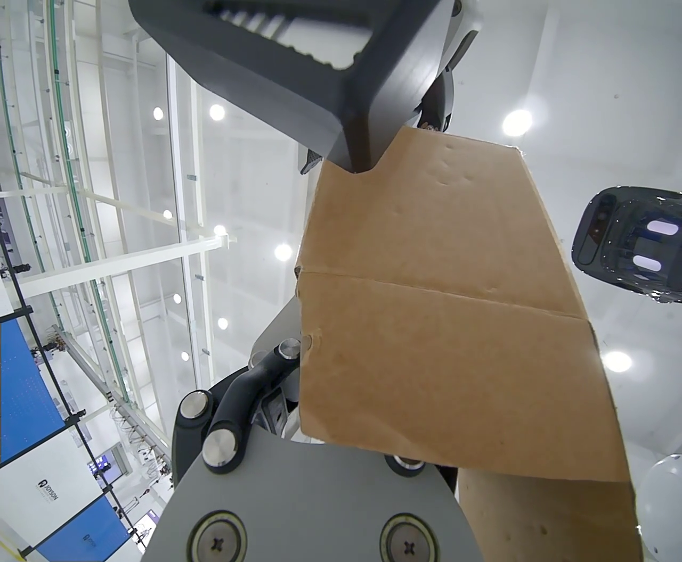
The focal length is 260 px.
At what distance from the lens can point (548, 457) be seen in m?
0.06

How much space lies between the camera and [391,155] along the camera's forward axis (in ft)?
0.32

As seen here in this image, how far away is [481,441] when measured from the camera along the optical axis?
0.193 ft

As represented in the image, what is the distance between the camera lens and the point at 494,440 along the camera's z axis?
5.9 centimetres

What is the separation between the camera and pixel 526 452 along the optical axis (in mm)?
58
